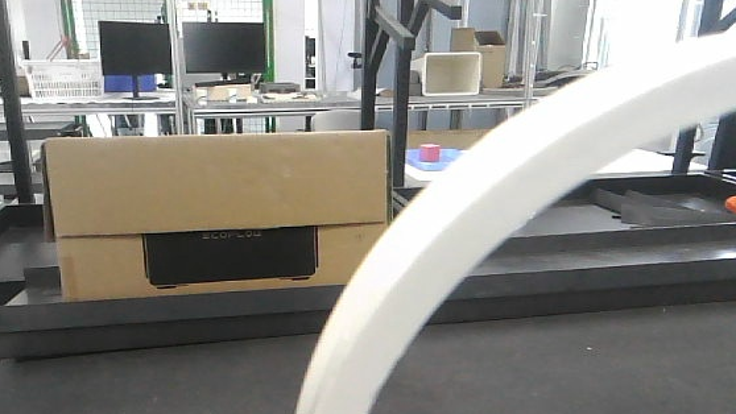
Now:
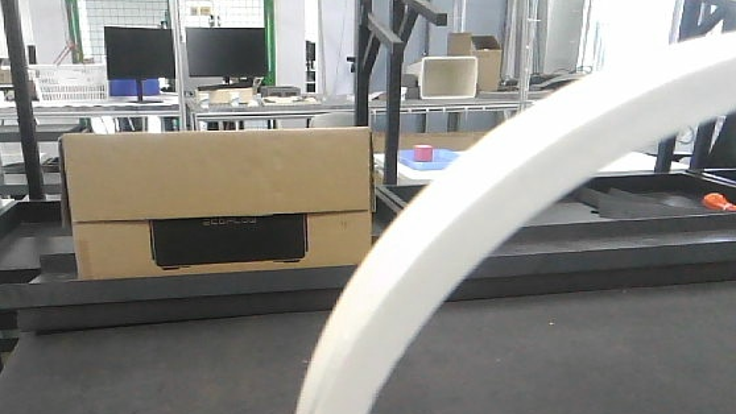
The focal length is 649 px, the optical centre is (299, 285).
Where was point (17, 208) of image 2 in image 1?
[5, 213]
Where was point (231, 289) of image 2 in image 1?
[233, 310]
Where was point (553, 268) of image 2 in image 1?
[586, 285]
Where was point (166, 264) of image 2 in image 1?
[161, 283]
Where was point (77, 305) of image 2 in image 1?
[62, 328]
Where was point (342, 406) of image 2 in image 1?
moved
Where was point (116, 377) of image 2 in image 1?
out of view
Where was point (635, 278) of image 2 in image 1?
[673, 295]
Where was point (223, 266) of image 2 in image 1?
[224, 285]
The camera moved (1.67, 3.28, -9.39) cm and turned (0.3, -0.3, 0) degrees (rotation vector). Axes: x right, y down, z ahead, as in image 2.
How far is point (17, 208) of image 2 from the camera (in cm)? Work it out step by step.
In image 1: (5, 213)
Lens distortion: small
With the camera's turn undone = (5, 213) rotated by (-0.3, 0.3, 0) degrees = (9, 217)
Shift in y = 217 - 208 = 9 px, too small to triangulate
Estimated depth ~ 166.9 cm
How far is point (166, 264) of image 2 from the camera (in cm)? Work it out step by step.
In image 1: (161, 283)
Lens distortion: small
With the camera's turn undone = (161, 283) rotated by (-0.3, 0.3, 0) degrees = (165, 286)
Shift in y = 286 - 264 = 22 px
Pixels from centre = 286 - 285 = 1 px
Depth = (focal length * move down - pixels from centre * move ahead) / shift = (649 * 3.28 - 1 * (-9.39)) / 22 = (2128.72 - (-9.39)) / 22 = 2138.11 / 22 = 97.2 cm
